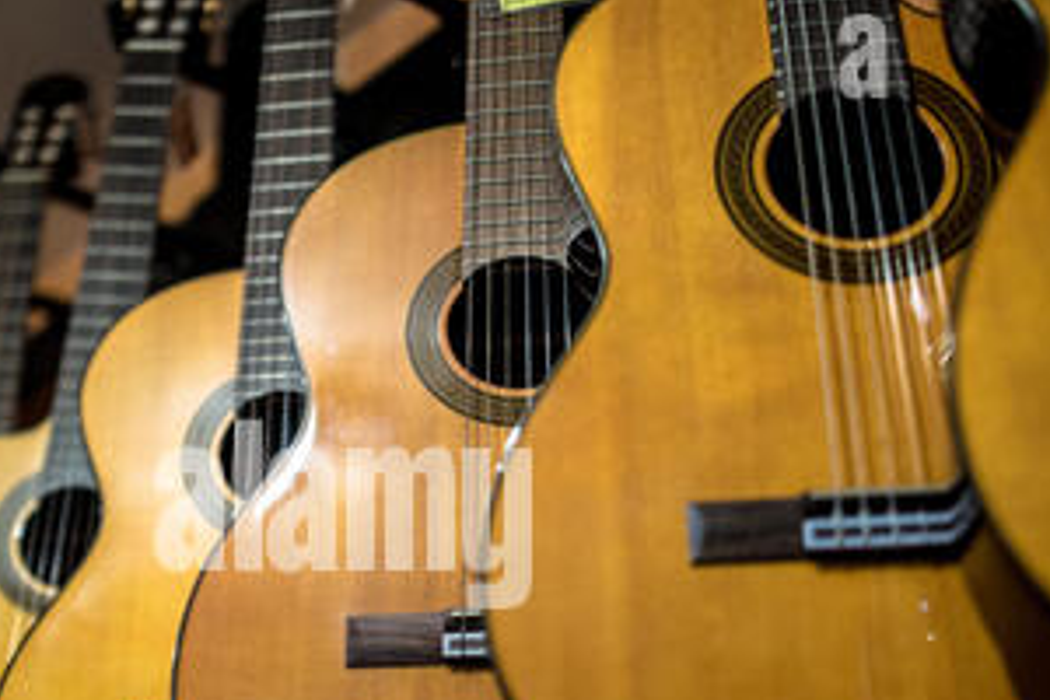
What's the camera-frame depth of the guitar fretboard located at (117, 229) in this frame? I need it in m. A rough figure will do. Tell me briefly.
That's 1.4 meters.
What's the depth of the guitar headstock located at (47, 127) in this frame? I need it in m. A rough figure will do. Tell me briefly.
That's 1.7 meters.
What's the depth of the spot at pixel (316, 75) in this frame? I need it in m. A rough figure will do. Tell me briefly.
That's 1.2 meters.
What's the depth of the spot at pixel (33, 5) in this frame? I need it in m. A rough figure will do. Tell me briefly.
That's 1.7 meters.
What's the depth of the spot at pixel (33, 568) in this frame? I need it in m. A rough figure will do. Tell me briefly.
That's 1.2 meters.
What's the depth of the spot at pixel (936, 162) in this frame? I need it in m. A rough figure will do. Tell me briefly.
That's 0.8 meters.
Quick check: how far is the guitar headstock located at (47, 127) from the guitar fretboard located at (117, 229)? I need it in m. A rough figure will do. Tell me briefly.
Approximately 0.4 meters.
